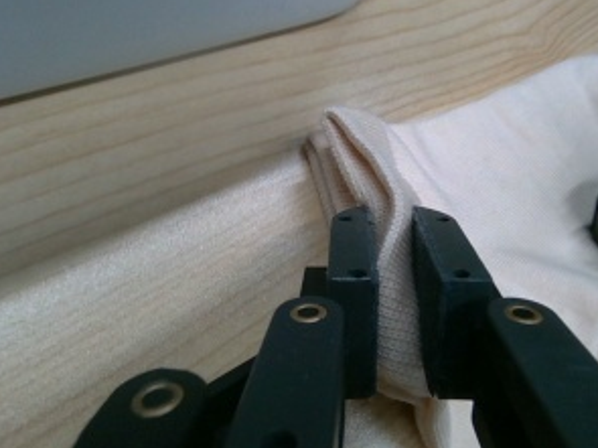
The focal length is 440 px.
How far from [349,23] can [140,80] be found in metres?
0.076

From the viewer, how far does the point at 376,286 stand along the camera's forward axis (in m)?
0.073

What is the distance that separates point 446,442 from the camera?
0.086 meters

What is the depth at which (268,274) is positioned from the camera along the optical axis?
110mm

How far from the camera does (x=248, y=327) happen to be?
0.339 feet

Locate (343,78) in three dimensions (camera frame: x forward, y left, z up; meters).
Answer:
(0.144, -0.015, 0.048)

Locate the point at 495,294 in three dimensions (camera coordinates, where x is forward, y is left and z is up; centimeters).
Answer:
(6.9, -3.2, -1.2)

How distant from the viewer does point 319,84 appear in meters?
0.140

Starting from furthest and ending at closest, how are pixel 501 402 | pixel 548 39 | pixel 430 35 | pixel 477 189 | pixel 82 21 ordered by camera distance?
pixel 548 39 > pixel 430 35 > pixel 477 189 > pixel 82 21 > pixel 501 402

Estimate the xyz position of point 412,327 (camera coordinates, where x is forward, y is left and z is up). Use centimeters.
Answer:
(8.6, -2.3, -2.1)

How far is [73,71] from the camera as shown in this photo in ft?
0.366

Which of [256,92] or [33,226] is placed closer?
[33,226]

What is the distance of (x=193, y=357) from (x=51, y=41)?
0.074 metres

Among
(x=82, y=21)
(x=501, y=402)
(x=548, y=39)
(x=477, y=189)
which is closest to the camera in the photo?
(x=501, y=402)

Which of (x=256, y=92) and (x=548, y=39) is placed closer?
(x=256, y=92)

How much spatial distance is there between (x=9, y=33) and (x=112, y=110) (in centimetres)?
2.8

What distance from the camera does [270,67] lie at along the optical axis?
0.137m

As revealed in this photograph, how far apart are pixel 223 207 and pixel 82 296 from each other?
3.7 centimetres

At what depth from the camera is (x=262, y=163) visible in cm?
12.3

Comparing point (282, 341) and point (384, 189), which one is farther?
point (384, 189)

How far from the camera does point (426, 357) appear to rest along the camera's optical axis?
0.079 metres

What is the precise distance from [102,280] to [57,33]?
0.175 ft

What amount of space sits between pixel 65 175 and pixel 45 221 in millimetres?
12
